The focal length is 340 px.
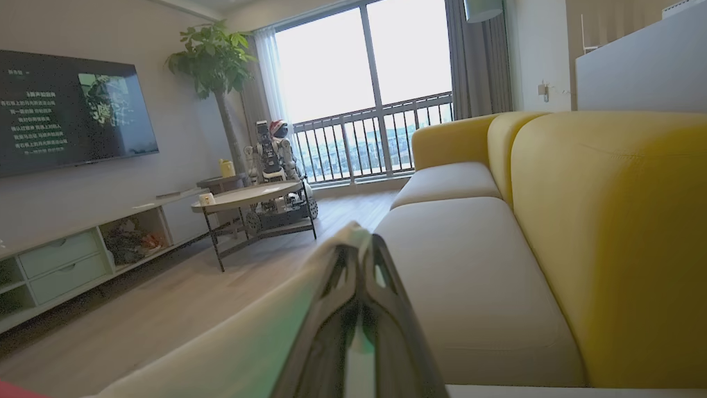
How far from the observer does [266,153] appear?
311.8 centimetres

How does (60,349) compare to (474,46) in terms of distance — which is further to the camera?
(474,46)

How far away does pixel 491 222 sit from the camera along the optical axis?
1211mm

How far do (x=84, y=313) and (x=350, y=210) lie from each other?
215.6 centimetres

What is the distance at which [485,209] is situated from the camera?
137.1 cm

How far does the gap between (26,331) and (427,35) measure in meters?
4.00

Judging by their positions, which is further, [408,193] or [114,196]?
[114,196]

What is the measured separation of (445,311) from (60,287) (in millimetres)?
2259

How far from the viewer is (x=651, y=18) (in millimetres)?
1234

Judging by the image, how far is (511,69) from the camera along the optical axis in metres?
3.19

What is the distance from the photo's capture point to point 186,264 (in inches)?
104.68

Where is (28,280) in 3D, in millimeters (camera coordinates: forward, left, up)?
(1828, 1745, -438)

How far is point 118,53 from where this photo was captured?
2690mm

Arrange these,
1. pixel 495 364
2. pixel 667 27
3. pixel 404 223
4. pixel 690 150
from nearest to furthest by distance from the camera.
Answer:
pixel 690 150 < pixel 495 364 < pixel 667 27 < pixel 404 223

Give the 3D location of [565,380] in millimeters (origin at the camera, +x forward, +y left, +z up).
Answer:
(592, -365, -312)

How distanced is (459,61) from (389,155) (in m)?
1.25

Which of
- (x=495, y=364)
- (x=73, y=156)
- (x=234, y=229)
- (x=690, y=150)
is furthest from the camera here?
(x=234, y=229)

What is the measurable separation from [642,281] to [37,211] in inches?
111.18

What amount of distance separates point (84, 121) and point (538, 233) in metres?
2.79

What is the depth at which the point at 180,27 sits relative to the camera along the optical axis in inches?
131.32

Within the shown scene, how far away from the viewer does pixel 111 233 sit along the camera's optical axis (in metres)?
2.50

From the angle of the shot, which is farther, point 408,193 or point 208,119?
point 208,119

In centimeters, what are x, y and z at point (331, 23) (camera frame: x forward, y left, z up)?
(384.5, 23.8, 199.0)
